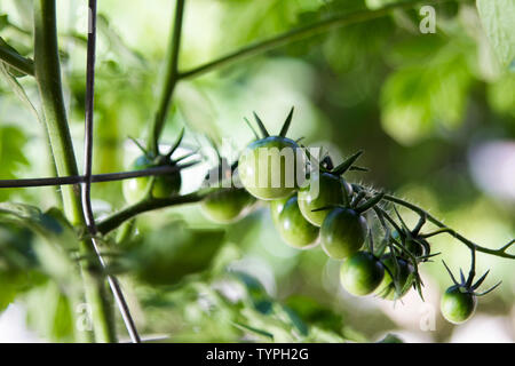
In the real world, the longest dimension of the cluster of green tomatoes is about 0.15m.
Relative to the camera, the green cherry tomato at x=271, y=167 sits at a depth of 0.34m.
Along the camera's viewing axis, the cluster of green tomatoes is 0.35m out.
